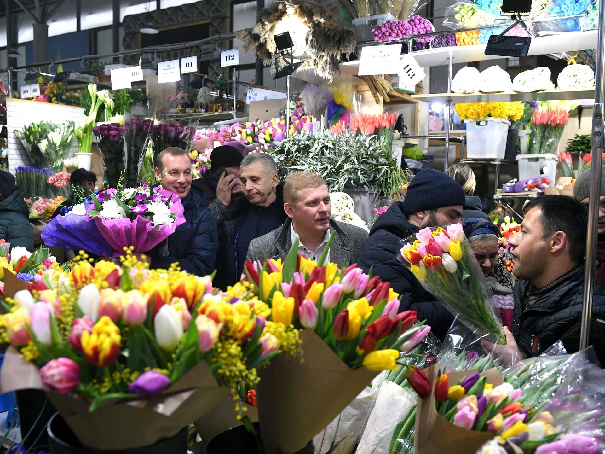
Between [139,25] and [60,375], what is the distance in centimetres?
1543

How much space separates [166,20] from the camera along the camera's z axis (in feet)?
46.7

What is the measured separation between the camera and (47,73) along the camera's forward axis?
684 centimetres

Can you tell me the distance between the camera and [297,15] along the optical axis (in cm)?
399

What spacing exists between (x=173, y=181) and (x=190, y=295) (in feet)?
7.61

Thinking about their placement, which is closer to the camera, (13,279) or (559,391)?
(559,391)

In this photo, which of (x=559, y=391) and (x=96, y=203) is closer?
(x=559, y=391)

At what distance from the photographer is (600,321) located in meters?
1.64

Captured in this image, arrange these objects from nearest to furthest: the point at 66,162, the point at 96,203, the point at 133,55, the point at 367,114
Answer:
the point at 96,203
the point at 367,114
the point at 66,162
the point at 133,55

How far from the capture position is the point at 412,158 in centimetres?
467

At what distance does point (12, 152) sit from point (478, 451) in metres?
6.27

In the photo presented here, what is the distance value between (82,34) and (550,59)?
12.9 m

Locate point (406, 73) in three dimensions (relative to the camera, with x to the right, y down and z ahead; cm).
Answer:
(70, -103, 372)

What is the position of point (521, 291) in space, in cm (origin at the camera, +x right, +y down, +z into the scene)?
(81, 24, 206)

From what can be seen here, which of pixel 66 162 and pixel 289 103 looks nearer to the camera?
pixel 289 103

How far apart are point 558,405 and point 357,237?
184 centimetres

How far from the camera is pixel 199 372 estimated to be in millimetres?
750

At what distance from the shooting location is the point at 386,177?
3705 millimetres

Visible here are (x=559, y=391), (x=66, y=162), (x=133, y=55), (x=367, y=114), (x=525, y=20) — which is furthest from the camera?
(x=133, y=55)

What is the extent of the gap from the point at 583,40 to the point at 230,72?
10.5 metres

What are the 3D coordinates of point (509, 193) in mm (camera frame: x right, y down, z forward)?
(1702, -276, 4555)

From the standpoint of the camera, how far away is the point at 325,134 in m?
3.90

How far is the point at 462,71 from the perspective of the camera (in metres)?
4.24
